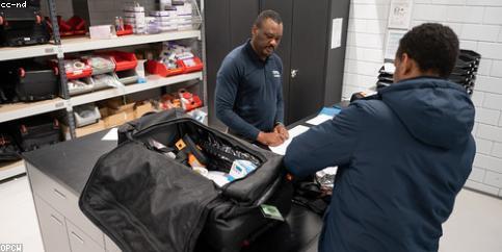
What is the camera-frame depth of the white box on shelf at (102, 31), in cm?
340.6
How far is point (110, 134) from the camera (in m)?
2.197
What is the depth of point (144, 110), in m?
4.031
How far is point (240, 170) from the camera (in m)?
1.393
